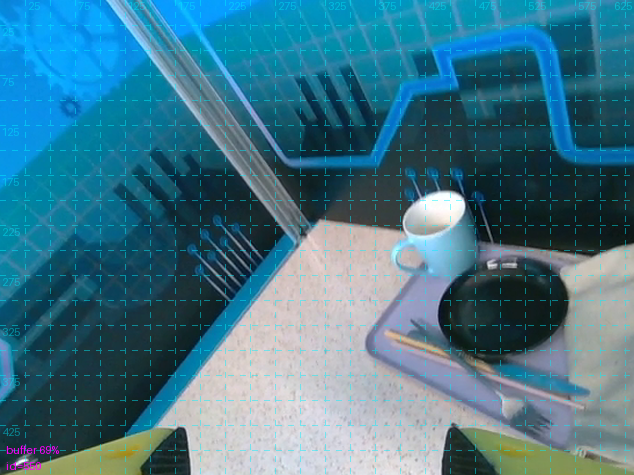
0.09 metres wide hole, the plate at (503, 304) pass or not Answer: no
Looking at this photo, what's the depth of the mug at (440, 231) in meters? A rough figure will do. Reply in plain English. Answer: The camera sees the mug at (440, 231) at a depth of 0.62 metres.
